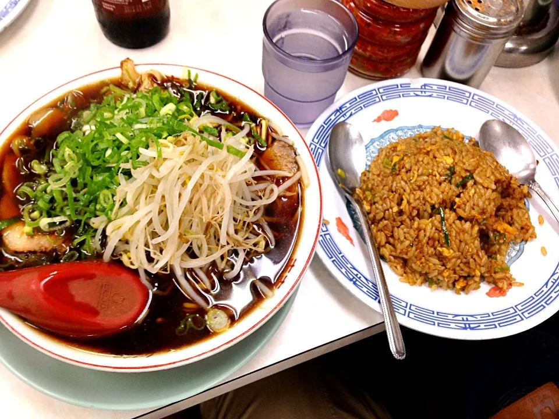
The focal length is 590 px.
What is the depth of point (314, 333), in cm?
38.8
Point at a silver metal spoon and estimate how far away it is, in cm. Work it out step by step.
Position in the image: (347, 183)
Edge pixels: (338, 124), (401, 358)
Apparent span = sqrt((401 - 338)**2 + (358 - 124)**2) = 242 px
Real span ~ 17.5 cm
Depth = focal length * real span / apparent span = 590 * 17.5 / 242 = 42.7 cm
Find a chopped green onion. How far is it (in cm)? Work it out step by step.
Position in the image: (444, 227)
Edge pixels: (439, 206), (448, 247)
Apparent span = sqrt((448 - 439)**2 + (247 - 206)**2) = 42 px
Real span ~ 2.8 cm
Depth = focal length * real span / apparent span = 590 * 2.8 / 42 = 39.3 cm
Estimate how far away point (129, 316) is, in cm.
34.3
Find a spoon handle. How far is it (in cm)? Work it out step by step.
Position in the image: (382, 288)
Edge pixels: (351, 197), (402, 359)
Apparent span = sqrt((402 - 351)**2 + (359 - 197)**2) = 170 px
Real span ~ 10.6 cm
Depth = focal length * real span / apparent span = 590 * 10.6 / 170 = 36.8 cm
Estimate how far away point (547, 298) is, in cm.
38.8
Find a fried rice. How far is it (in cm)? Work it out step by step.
Position in the image: (445, 211)
Edge pixels: (377, 155), (518, 283)
Apparent span = sqrt((518 - 377)**2 + (283 - 155)**2) = 190 px
Real span ~ 13.1 cm
Depth = focal length * real span / apparent span = 590 * 13.1 / 190 = 40.7 cm
